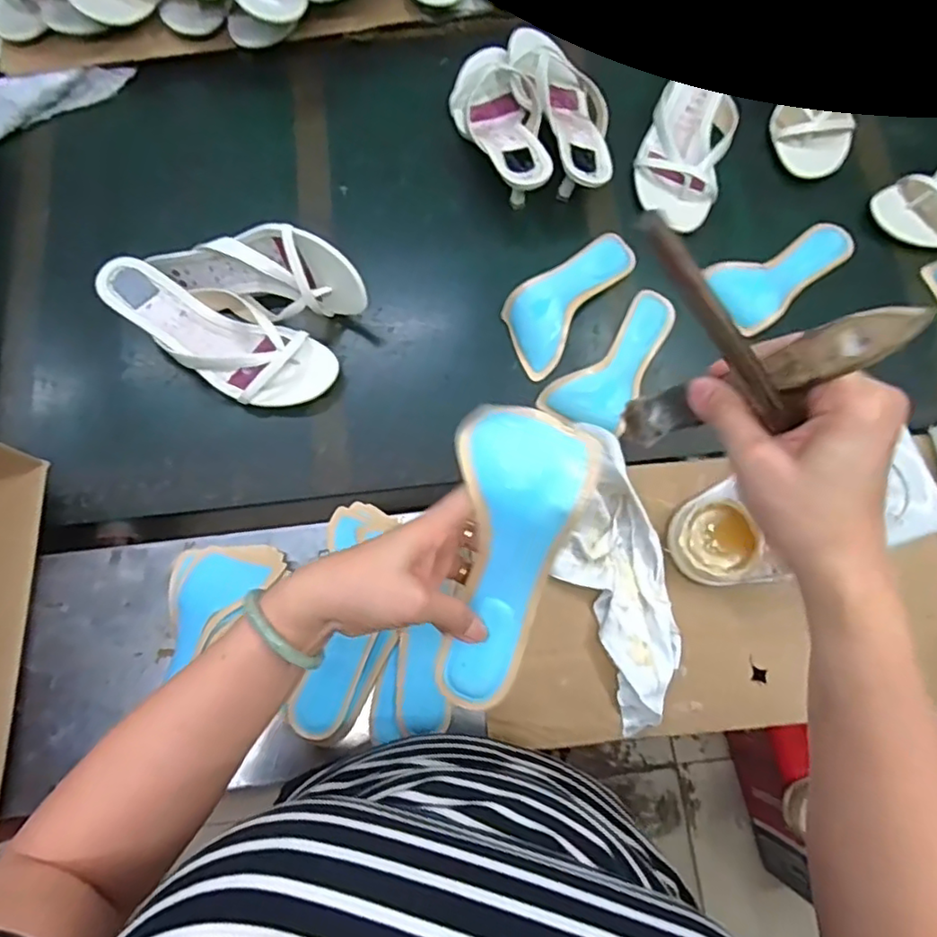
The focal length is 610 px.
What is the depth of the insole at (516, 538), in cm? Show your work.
Endpoints: (514, 407), (489, 709)
Physical span ~ 18.7 cm
Apparent span = sqrt((514 - 489)**2 + (709 - 407)**2) = 303 px
Distance = focal length * physical span / apparent span = 610 * 18.7 / 303 = 37.6 cm
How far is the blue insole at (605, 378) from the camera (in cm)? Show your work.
Endpoints: (641, 290), (576, 421)
Physical span ~ 15.8 cm
Apparent span = sqrt((641 - 576)**2 + (421 - 290)**2) = 146 px
Distance = focal length * physical span / apparent span = 610 * 15.8 / 146 = 66.0 cm
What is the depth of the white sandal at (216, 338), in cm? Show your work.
Endpoints: (102, 266), (320, 396)
Physical span ~ 27.0 cm
Apparent span = sqrt((320 - 102)**2 + (396 - 266)**2) = 254 px
Distance = focal length * physical span / apparent span = 610 * 27.0 / 254 = 64.8 cm
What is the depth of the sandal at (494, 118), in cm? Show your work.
Endpoints: (463, 63), (549, 180)
Physical span ~ 17.5 cm
Apparent span = sqrt((549 - 463)**2 + (180 - 63)**2) = 145 px
Distance = focal length * physical span / apparent span = 610 * 17.5 / 145 = 73.6 cm
